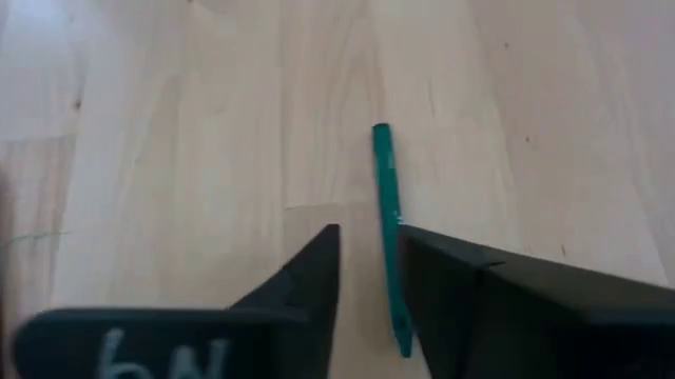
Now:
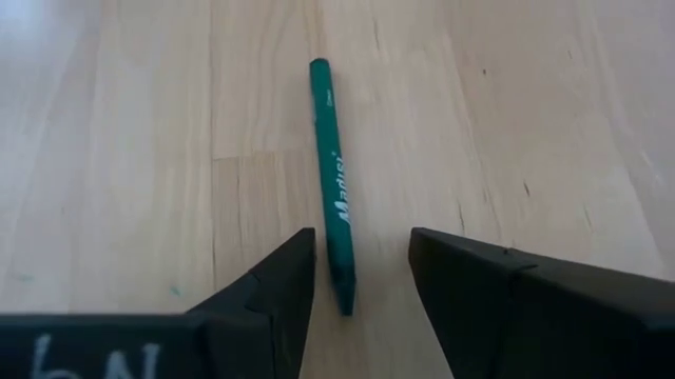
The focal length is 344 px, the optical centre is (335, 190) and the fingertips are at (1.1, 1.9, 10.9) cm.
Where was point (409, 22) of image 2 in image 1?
[460, 90]
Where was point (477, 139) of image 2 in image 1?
[519, 200]
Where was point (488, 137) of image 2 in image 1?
[530, 199]
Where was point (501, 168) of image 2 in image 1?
[541, 229]
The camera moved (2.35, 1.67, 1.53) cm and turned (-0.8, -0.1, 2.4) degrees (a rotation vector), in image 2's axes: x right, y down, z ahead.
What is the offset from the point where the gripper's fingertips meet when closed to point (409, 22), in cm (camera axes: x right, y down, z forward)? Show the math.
Match in image 1: (460, 90)
Lens distortion: small
Corrected for the turn = (460, 90) rotated by (0.8, 0.1, -2.4) degrees = (457, 80)
Parallax in y = 80 - 22 = 58 px
Pixels from centre = 80 - 190 = -110 px
Depth = (focal length * move down - pixels from centre * move ahead) / parallax = (344 * 1.67 - (-110) * 1.53) / 58 = (574.48 - (-168.3)) / 58 = 742.78 / 58 = 12.8 cm
Right of the camera = (x - centre x) * depth / focal length = (409 - 335) * 12.8 / 344 = 2.8 cm
Down from the camera = (y - centre y) * depth / focal length = (22 - 190) * 12.8 / 344 = -6.3 cm
Offset = (right, down, depth) - fingertips = (2.8, -6.3, 12.8) - (1.1, 1.9, 10.9) = (1.7, -8.2, 1.9) cm
Between the fingers? no
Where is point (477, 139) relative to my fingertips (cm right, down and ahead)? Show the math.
Match in image 1: (519, 200)
Lens distortion: small
Corrected for the turn = (519, 200) rotated by (0.8, 0.1, -2.4) degrees = (520, 187)
Parallax in y = 187 - 139 = 48 px
Pixels from centre = 187 - 190 = -3 px
Depth = (focal length * move down - pixels from centre * move ahead) / parallax = (344 * 1.67 - (-3) * 1.53) / 48 = (574.48 - (-4.59)) / 48 = 579.07 / 48 = 12.1 cm
Right of the camera = (x - centre x) * depth / focal length = (477 - 335) * 12.1 / 344 = 5.0 cm
Down from the camera = (y - centre y) * depth / focal length = (139 - 190) * 12.1 / 344 = -1.8 cm
Offset = (right, down, depth) - fingertips = (5.0, -1.8, 12.1) - (1.1, 1.9, 10.9) = (3.9, -3.7, 1.2) cm
Between the fingers? no
